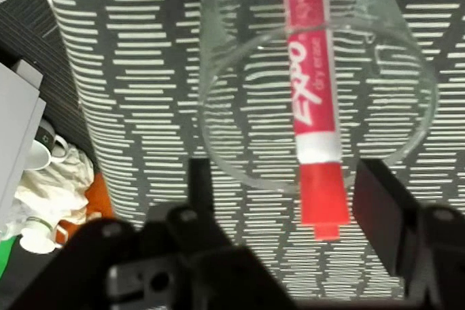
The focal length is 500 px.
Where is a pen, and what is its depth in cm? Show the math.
Location: (313, 71)
Edge pixels: (291, 84), (333, 81)
Span in pixels = sqrt((333 - 291)^2 + (84 - 81)^2) = 42 px
Physical span ≈ 1.7 cm
Distance = focal length * physical span / span in pixels = 500 * 1.7 / 42 = 20.2 cm
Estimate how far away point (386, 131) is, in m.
0.295
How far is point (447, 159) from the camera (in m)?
0.317
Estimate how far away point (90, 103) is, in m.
0.286
